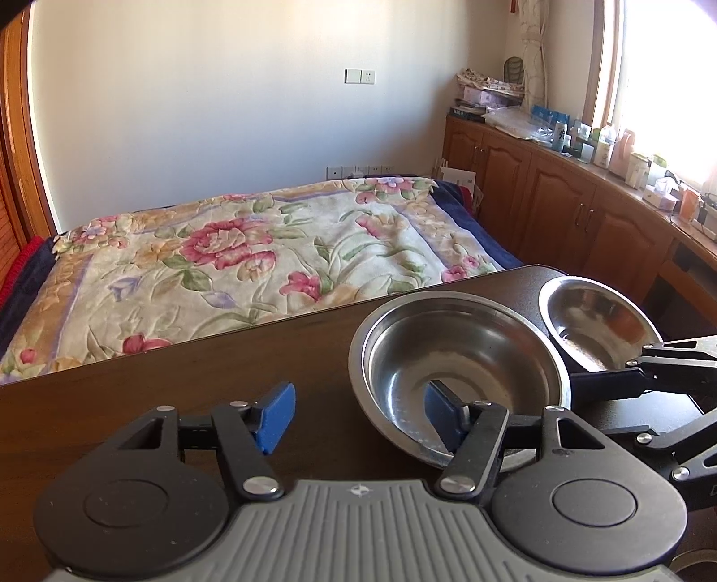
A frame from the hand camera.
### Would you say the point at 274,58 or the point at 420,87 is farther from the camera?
the point at 420,87

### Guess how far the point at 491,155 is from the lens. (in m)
1.56 meters

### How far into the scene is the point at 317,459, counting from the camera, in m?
0.18 meters

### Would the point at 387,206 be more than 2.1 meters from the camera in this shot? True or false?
false

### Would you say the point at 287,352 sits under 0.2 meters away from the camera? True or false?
false

